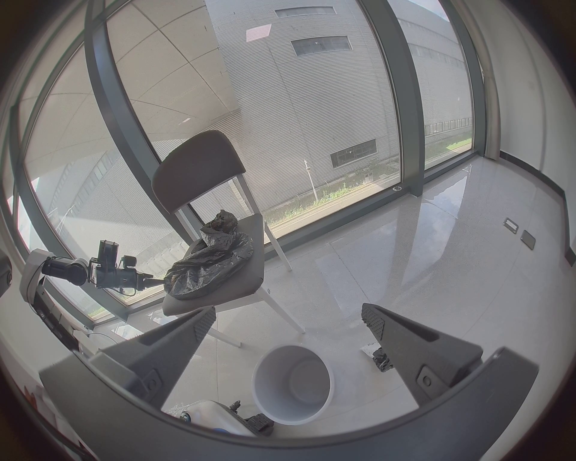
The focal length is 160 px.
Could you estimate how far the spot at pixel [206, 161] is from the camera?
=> Roughly 19.8 inches from the viewpoint.
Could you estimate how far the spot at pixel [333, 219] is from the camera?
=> Roughly 38.7 inches from the viewpoint.
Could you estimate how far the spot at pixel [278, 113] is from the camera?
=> Roughly 25.6 inches from the viewpoint.
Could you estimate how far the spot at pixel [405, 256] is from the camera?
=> Roughly 26.0 inches from the viewpoint.
